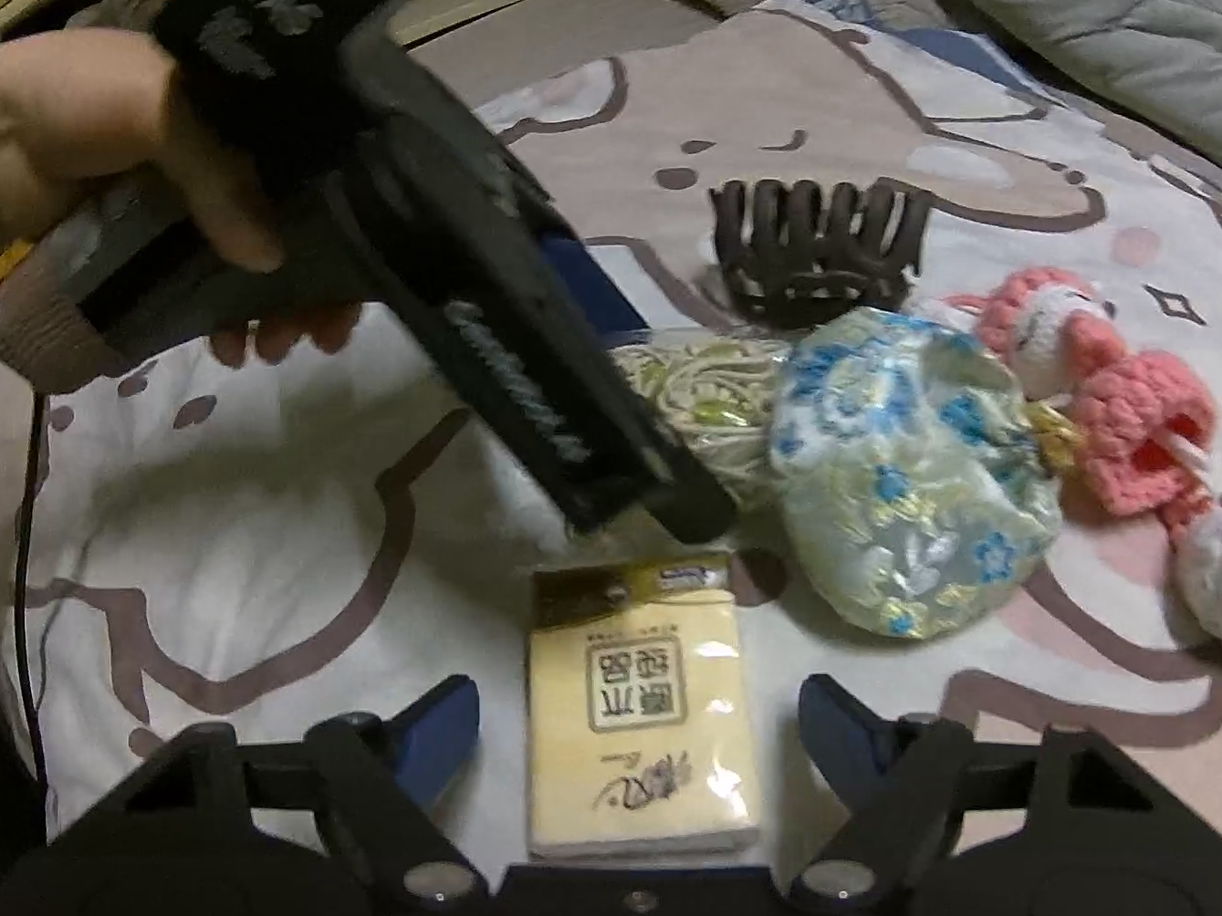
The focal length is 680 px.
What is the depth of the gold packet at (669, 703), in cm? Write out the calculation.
True span: about 4.8 cm
Edges: (530, 710), (746, 700)
Apparent span = sqrt((746 - 530)^2 + (710 - 700)^2) = 216 px
Distance from the camera = focal length * true span / apparent span = 680 * 4.8 / 216 = 15.1 cm
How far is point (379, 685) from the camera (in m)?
0.18
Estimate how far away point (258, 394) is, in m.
0.27
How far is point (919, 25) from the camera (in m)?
0.48
